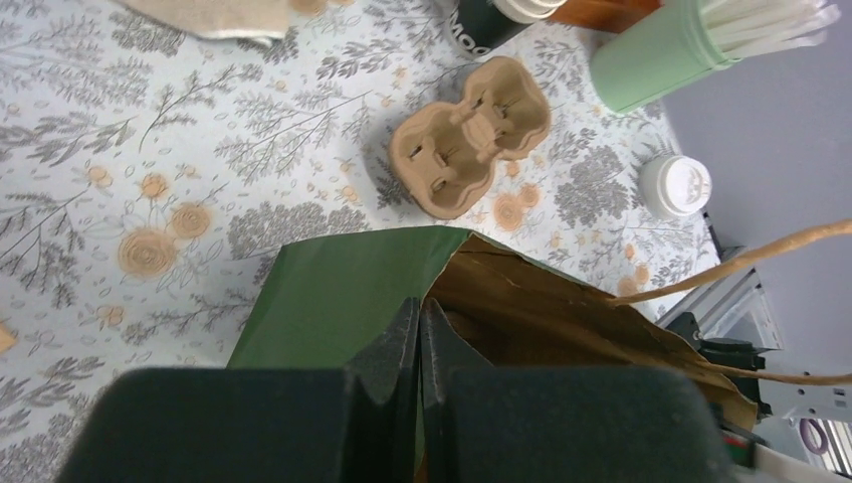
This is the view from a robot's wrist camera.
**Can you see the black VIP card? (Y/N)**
N

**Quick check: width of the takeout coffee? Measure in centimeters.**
9.6 centimeters

